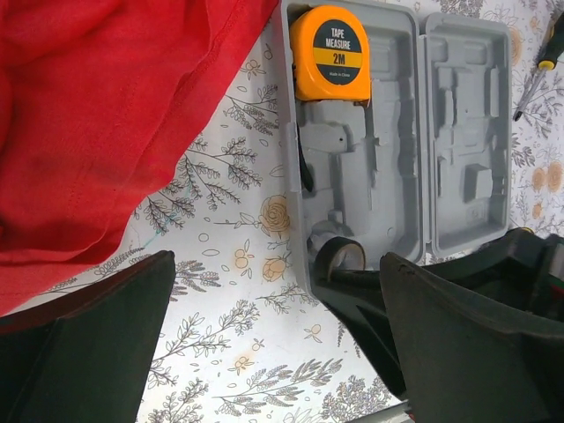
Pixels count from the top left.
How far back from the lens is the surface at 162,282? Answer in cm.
13.5
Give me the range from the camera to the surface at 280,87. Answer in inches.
8.7
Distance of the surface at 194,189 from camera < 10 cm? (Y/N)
N
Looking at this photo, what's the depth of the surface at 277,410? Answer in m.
0.260
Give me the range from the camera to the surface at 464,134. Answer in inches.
12.1
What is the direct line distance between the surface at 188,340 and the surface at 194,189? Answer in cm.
9.7
